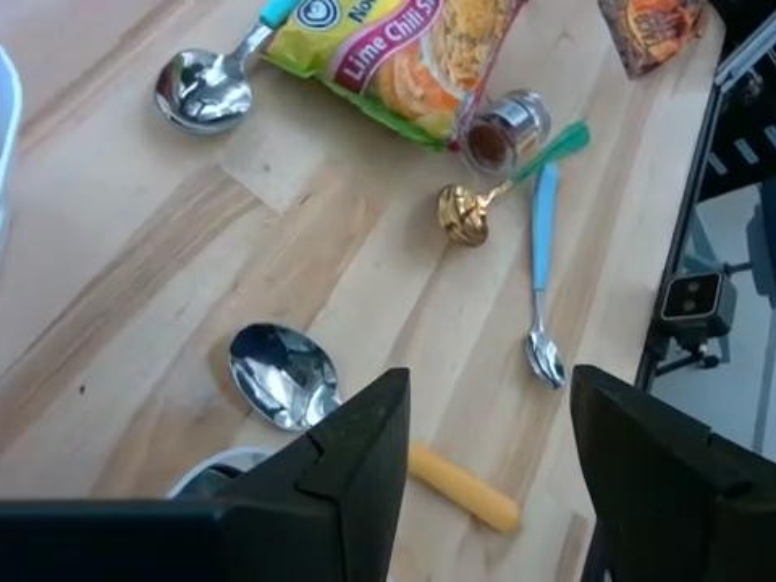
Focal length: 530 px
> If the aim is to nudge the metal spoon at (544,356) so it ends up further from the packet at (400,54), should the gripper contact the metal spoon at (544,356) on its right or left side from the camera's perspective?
left
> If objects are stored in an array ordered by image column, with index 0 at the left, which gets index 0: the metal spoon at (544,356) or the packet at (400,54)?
the packet
